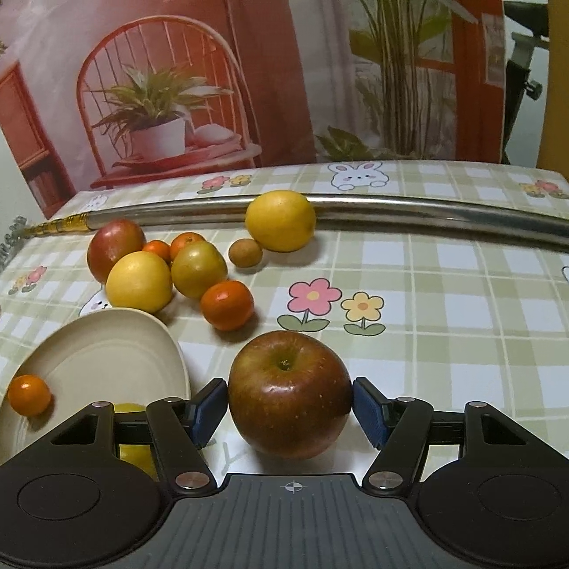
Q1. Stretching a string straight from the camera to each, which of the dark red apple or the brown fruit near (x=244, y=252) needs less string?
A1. the dark red apple

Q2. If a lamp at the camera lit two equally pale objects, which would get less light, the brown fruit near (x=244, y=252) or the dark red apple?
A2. the brown fruit

